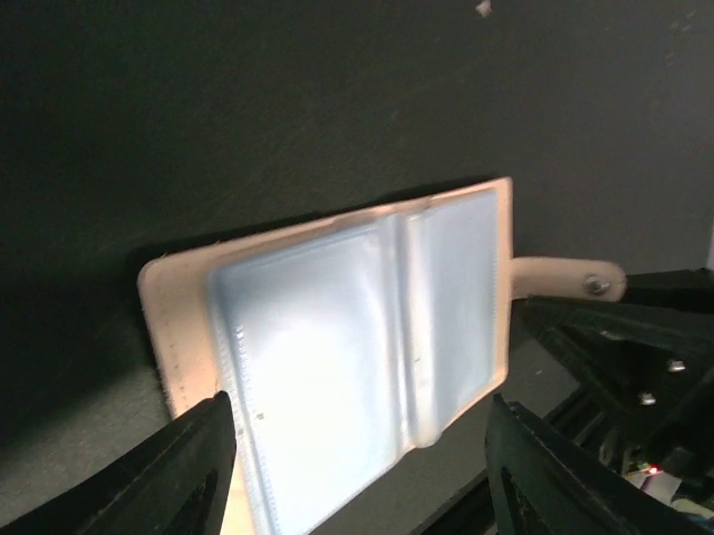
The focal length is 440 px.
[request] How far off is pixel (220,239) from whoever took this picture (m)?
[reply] 0.114 m.
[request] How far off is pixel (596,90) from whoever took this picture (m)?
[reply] 0.246 m.
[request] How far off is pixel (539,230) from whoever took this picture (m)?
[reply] 0.228 m.
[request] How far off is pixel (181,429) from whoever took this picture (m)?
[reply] 0.075 m.
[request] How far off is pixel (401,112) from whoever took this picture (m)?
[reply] 0.149 m.
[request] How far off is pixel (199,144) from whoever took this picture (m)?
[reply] 0.106 m.
